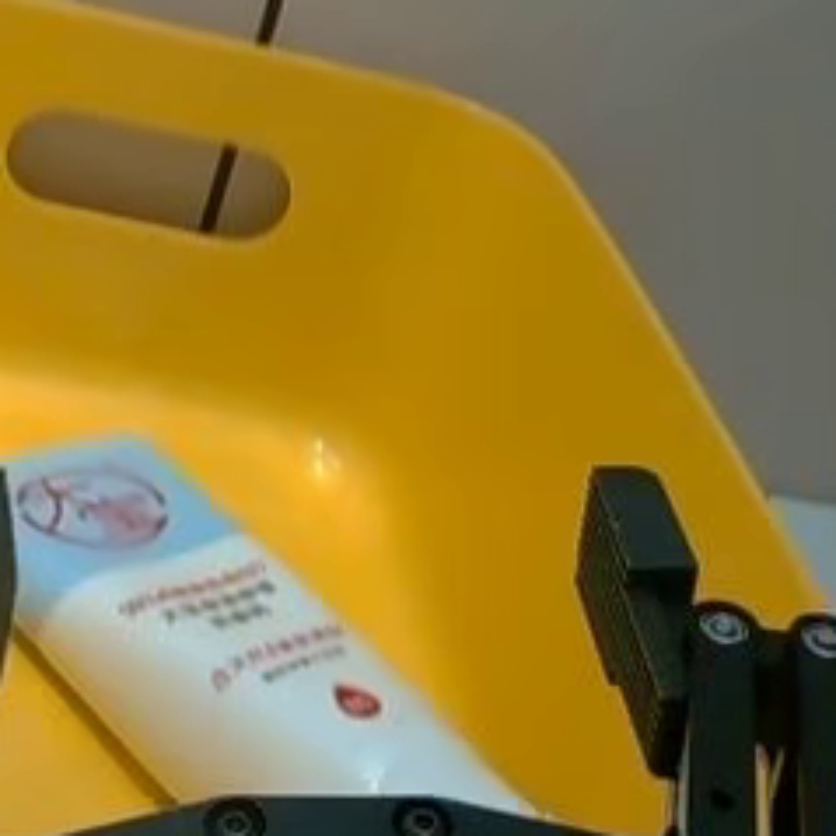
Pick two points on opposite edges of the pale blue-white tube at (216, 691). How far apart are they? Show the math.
Physical span ≈ 5.5 cm
Endpoints: (144, 765), (314, 594)
Span in pixels = sqrt((314 - 144)^2 + (765 - 594)^2) = 241 px
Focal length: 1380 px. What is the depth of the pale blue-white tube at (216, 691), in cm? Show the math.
Distance from the camera = focal length * physical span / span in pixels = 1380 * 5.5 / 241 = 31.5 cm
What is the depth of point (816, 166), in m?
0.405
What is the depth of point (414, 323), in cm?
40.1
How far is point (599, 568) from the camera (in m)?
0.163
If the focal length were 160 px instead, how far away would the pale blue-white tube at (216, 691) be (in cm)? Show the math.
Distance from the camera = focal length * physical span / span in pixels = 160 * 5.5 / 241 = 3.7 cm
